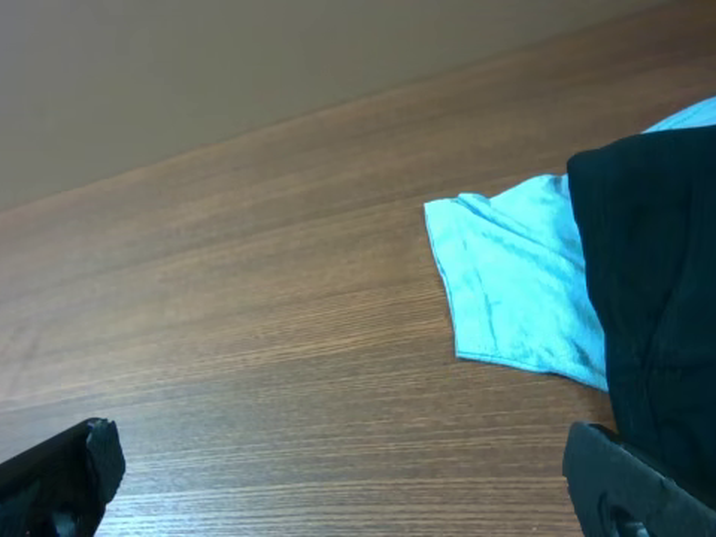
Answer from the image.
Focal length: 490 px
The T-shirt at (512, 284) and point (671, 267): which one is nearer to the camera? point (671, 267)
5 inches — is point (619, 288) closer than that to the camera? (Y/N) N.
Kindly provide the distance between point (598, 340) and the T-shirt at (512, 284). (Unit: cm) 6.2
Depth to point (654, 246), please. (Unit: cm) 26.2
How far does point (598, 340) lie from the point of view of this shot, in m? 0.255
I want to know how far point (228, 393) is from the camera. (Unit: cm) 31.2
